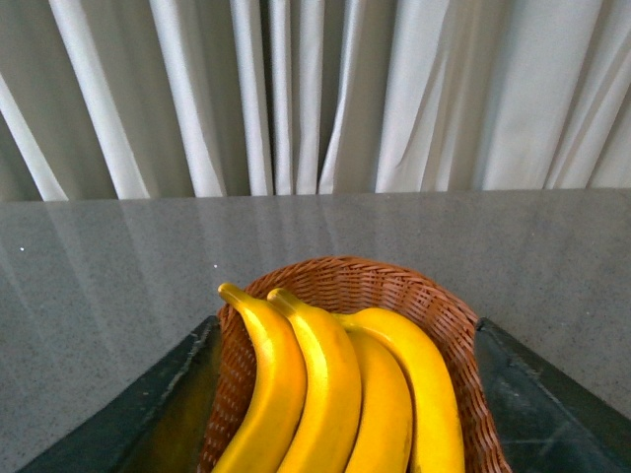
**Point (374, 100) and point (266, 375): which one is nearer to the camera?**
point (266, 375)

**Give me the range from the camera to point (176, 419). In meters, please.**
0.073 m

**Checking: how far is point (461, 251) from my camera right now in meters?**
0.527 m

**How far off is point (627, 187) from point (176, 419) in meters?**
0.841 m

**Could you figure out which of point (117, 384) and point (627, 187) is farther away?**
point (627, 187)

